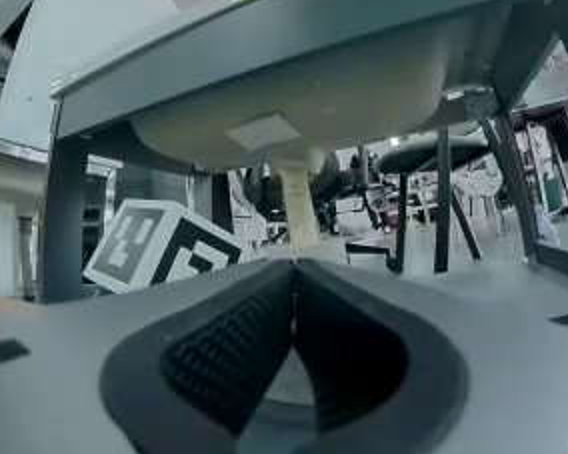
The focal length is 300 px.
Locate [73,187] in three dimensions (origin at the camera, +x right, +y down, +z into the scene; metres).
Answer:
(-0.321, -0.040, 0.418)

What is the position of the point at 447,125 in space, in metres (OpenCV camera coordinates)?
(0.305, -0.173, 0.494)

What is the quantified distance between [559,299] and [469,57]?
13.54 inches

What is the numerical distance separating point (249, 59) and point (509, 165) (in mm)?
463

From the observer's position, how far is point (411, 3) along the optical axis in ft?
0.56

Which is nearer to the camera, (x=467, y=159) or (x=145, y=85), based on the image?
(x=145, y=85)

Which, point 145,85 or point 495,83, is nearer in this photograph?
point 145,85

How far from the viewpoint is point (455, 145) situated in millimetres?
802

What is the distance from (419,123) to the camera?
0.39 metres

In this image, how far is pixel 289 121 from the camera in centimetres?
33.6

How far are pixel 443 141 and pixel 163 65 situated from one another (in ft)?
2.49

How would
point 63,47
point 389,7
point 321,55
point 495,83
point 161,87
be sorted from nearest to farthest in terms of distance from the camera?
1. point 389,7
2. point 321,55
3. point 161,87
4. point 495,83
5. point 63,47

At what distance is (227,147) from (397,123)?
0.24 metres

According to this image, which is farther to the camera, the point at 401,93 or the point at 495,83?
the point at 495,83

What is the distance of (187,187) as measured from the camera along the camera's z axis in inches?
63.64

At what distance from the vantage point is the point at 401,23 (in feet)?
0.58

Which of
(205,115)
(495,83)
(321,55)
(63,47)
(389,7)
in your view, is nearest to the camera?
(389,7)

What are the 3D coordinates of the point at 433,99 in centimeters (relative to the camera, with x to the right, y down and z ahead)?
(18.3, -14.5, 31.8)

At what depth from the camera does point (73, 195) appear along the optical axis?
0.42 m

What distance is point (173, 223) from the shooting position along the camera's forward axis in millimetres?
191

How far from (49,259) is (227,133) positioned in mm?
316

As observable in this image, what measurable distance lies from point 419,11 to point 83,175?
1.640ft

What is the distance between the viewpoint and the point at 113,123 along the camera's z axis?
1.091 feet
